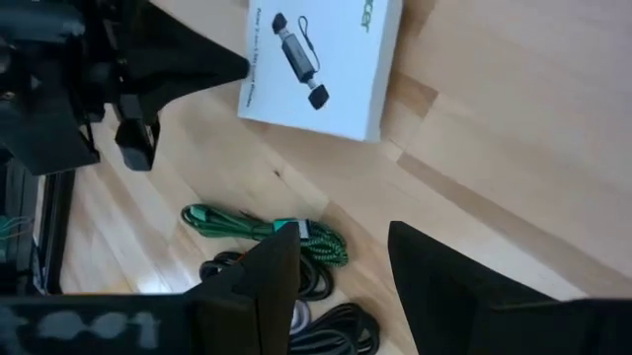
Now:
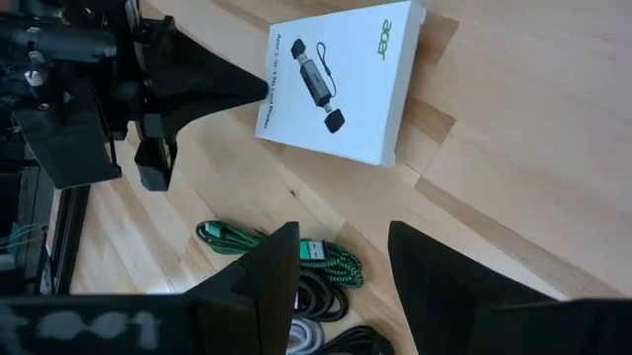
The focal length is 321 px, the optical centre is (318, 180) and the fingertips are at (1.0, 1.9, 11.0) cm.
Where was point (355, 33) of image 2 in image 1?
[338, 5]
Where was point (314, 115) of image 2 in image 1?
[297, 92]
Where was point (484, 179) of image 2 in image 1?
[467, 153]
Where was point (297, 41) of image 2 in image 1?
[278, 15]
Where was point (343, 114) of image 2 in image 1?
[327, 90]
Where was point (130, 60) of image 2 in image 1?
[101, 39]
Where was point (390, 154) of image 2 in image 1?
[375, 130]
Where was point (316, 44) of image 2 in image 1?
[298, 18]
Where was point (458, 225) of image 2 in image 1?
[442, 200]
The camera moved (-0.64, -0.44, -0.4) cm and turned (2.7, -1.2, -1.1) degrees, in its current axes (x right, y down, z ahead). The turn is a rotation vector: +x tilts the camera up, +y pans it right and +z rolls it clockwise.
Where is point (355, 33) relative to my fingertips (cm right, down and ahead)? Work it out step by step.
Match in image 1: (338, 5)
Lens distortion: small
Corrected for the turn = (338, 5) rotated by (-2.7, 1.2, 1.1) degrees = (347, 24)
Disparity in y = 24 - 33 = -9 px, too small to triangulate
Depth: about 18.3 cm
Right of the camera: about 2.2 cm
Down from the camera: about -8.5 cm
From the fingertips = (right, down, depth) - fingertips = (2.2, -8.5, 18.3) - (1.0, 1.9, 11.0) = (1.2, -10.4, 7.3) cm
Is that point where the fingertips would close? no
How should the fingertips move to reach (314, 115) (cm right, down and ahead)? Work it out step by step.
Match in image 1: (297, 92)
Lens distortion: small
Corrected for the turn = (297, 92) rotated by (-2.7, 1.2, 1.1) degrees = (305, 108)
Disparity in x = 305 - 314 = -9 px, too small to triangulate
Depth: about 20.8 cm
Right of the camera = (x - centre x) * depth / focal length = (314 - 318) * 20.8 / 321 = -0.3 cm
Down from the camera = (y - centre y) * depth / focal length = (115 - 180) * 20.8 / 321 = -4.2 cm
From the fingertips = (right, down, depth) - fingertips = (-0.3, -4.2, 20.8) - (1.0, 1.9, 11.0) = (-1.3, -6.1, 9.8) cm
Is that point where the fingertips would close? no
